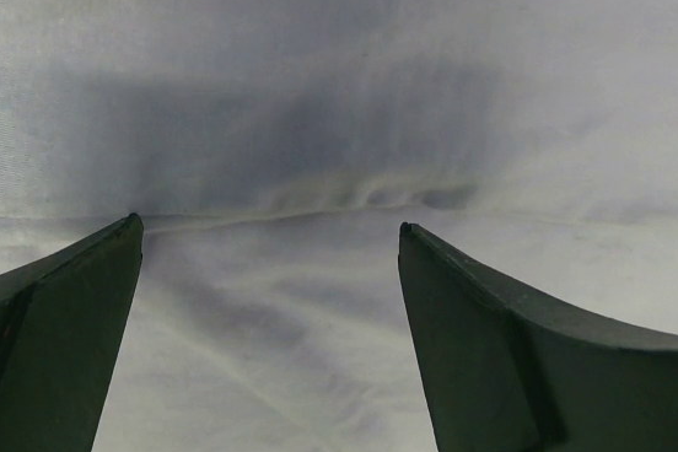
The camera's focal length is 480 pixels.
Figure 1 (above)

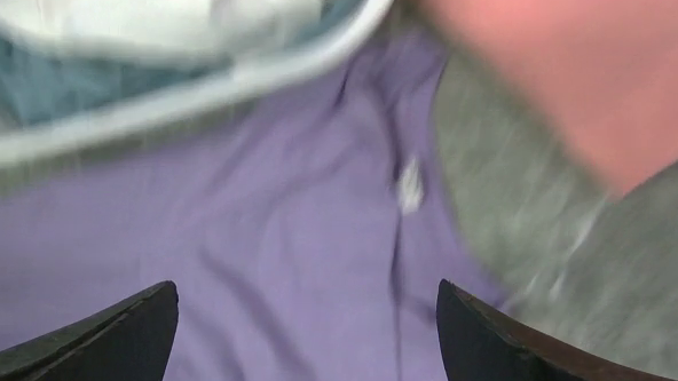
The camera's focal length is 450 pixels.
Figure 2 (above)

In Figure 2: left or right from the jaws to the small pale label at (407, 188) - right
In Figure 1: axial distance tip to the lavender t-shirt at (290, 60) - 38 mm
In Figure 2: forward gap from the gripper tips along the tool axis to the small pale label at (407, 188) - 150 mm
